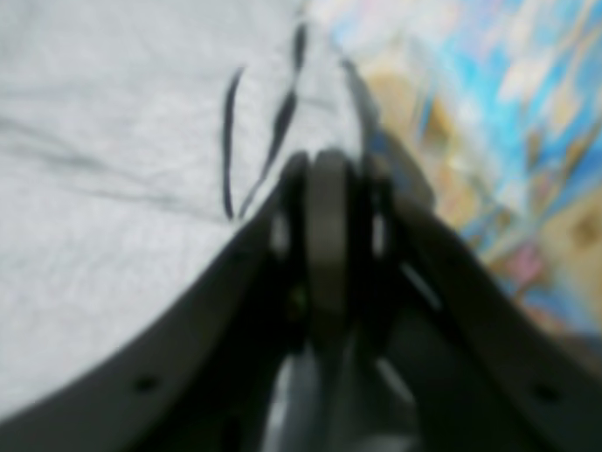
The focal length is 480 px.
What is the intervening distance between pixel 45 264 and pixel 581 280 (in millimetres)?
180

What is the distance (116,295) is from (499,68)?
0.153 m

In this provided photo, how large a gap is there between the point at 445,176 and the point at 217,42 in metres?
0.094

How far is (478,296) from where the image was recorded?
0.233 ft

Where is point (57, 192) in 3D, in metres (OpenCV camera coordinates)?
(-0.084, -0.012, 0.175)

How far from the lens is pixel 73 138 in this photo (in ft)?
0.579

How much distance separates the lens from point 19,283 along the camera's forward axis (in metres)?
0.174

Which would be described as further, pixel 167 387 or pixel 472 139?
pixel 472 139

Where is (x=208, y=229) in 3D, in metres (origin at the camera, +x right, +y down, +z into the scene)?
(-0.030, 0.001, 0.161)

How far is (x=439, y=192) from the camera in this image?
161 mm

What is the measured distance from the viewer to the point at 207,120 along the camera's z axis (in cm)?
16.8

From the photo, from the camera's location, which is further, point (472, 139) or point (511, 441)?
point (472, 139)

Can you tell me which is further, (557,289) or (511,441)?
(557,289)

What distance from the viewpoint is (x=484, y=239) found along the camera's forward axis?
0.156 m

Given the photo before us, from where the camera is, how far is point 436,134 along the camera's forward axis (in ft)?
0.538

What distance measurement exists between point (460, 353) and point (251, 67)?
13.2cm

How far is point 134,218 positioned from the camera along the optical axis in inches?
6.61

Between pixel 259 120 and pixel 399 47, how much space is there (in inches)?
2.28

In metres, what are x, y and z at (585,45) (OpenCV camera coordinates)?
(0.101, -0.064, 0.159)

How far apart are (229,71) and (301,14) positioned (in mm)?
33

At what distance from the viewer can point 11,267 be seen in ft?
0.573
